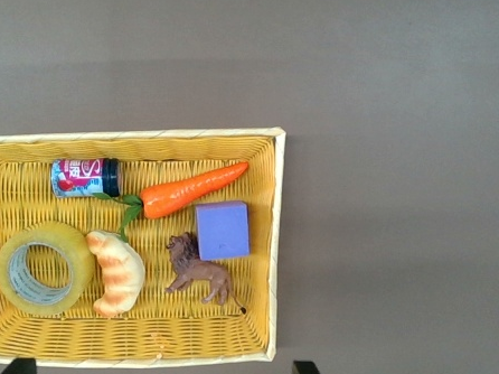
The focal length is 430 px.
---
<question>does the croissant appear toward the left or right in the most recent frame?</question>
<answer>Left.</answer>
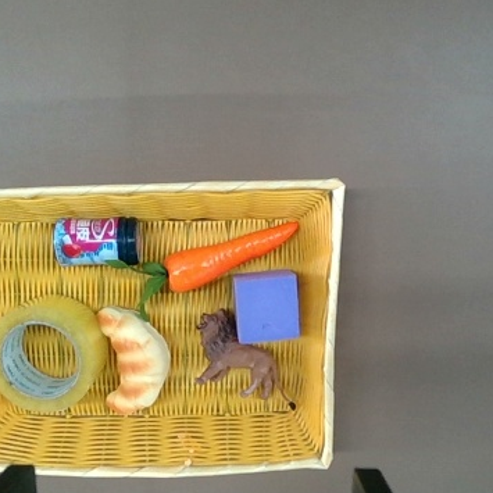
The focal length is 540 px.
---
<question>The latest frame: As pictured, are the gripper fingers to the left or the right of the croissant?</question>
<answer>Right.</answer>
